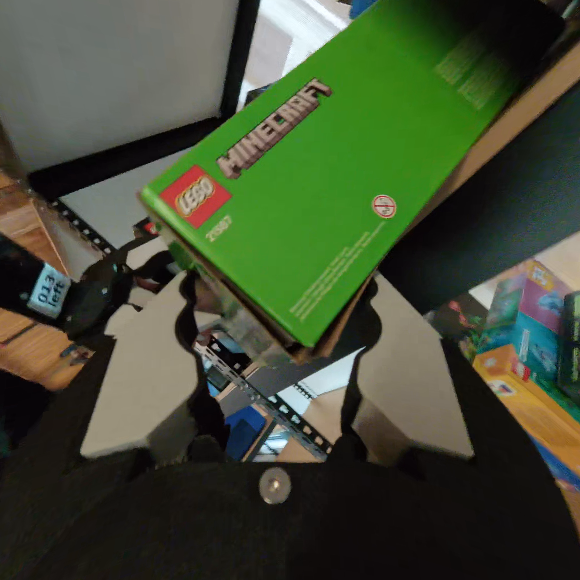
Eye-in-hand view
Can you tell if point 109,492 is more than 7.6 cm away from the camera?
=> no
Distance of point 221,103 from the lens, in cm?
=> approximately 86.9 cm
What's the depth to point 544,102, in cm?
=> approximately 11.8 cm
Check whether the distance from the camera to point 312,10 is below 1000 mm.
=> yes
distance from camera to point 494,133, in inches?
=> approximately 5.2 in
